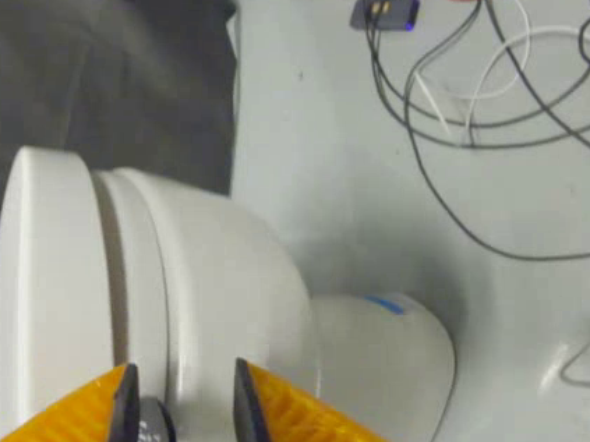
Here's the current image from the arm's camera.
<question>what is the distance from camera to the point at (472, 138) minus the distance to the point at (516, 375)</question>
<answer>77 millimeters</answer>
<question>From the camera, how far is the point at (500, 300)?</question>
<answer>345 millimeters</answer>
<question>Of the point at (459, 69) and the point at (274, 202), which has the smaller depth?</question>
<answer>the point at (459, 69)</answer>
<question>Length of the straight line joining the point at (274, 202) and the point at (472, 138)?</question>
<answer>321 millimeters</answer>
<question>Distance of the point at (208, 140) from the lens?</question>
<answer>834 millimeters</answer>
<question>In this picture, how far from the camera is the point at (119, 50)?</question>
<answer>771 millimeters</answer>
